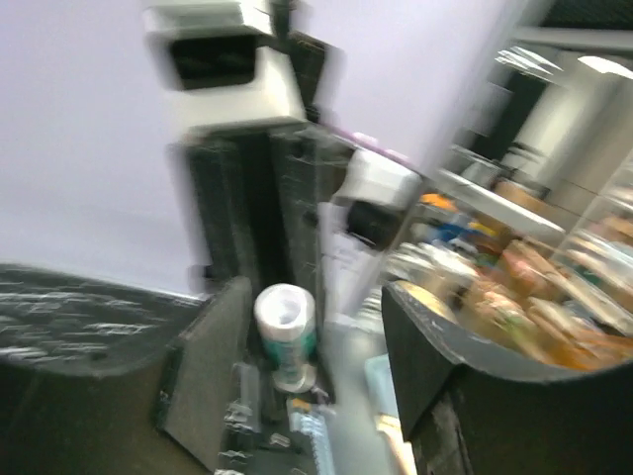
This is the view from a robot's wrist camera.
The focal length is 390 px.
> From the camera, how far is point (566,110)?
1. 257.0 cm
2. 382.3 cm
2
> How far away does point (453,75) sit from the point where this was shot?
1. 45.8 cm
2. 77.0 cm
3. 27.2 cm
2
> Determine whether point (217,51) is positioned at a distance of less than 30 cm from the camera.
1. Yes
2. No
1
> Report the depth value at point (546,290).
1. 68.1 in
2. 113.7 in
2
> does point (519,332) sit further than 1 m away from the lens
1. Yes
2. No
1
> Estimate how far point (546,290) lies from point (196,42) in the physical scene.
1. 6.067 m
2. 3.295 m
2
